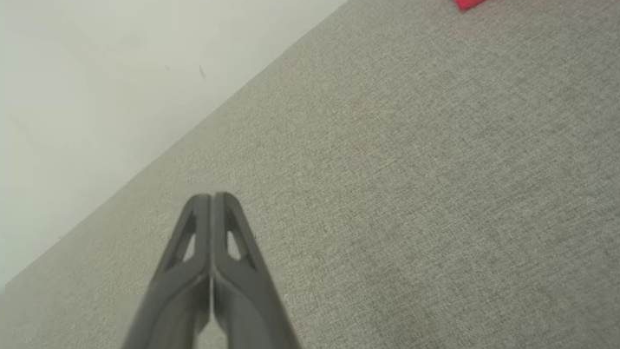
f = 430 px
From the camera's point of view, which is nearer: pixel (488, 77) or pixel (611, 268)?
Pixel (611, 268) is nearer.
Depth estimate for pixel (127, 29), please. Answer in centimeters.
That's 55.2 cm.
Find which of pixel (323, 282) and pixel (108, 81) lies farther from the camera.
The farther one is pixel (108, 81).
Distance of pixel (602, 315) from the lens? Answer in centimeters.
Roughly 15.9 cm.
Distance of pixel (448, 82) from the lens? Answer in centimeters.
Around 27.5 cm.
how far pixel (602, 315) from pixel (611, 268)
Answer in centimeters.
They're about 1.8 cm apart.
